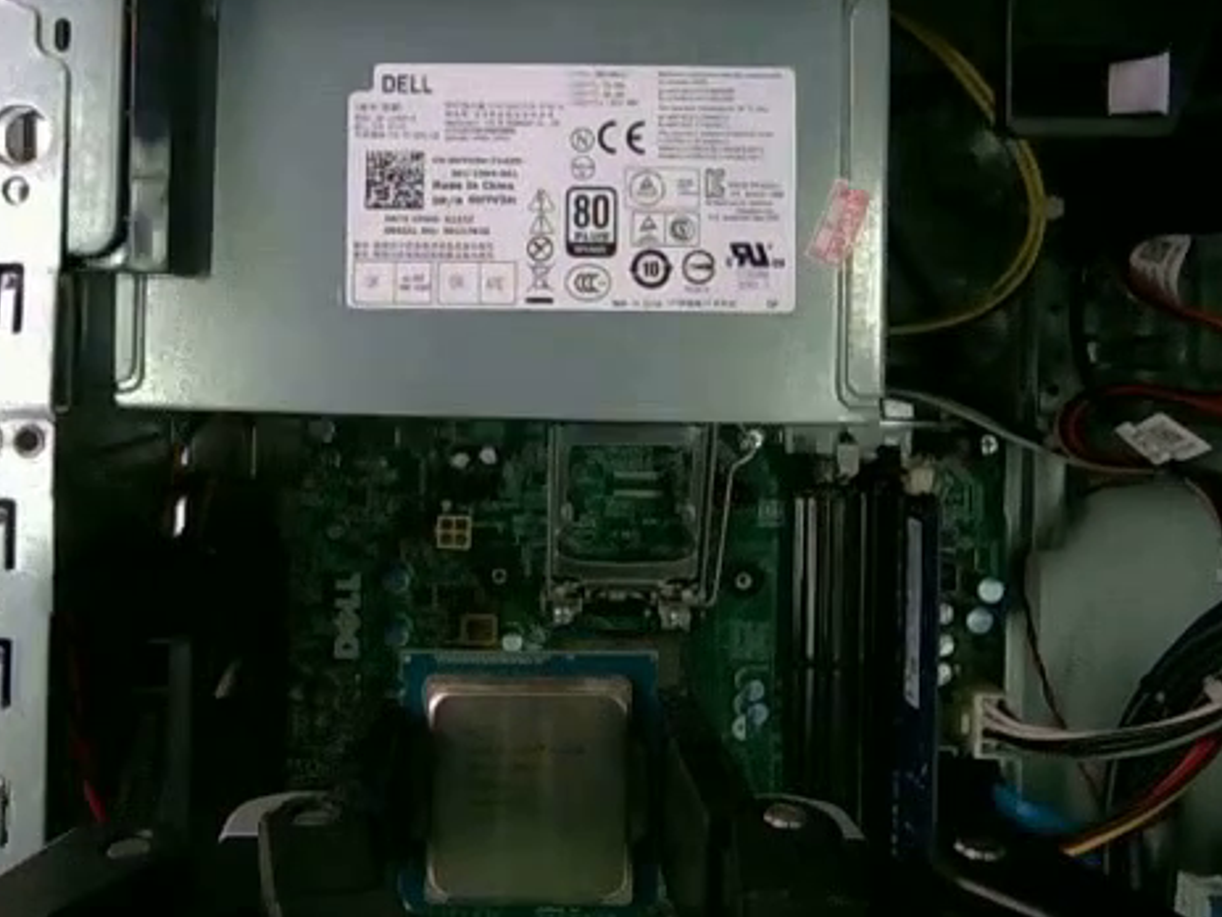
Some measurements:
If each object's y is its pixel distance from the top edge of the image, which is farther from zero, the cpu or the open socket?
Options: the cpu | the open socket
the cpu

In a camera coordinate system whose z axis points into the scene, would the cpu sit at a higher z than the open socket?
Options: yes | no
no

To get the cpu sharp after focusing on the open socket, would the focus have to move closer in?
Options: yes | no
yes

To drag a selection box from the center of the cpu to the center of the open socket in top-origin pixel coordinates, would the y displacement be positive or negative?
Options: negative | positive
negative

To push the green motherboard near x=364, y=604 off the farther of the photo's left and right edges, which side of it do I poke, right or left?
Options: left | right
left

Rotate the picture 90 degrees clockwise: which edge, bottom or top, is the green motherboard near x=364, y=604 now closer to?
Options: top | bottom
top

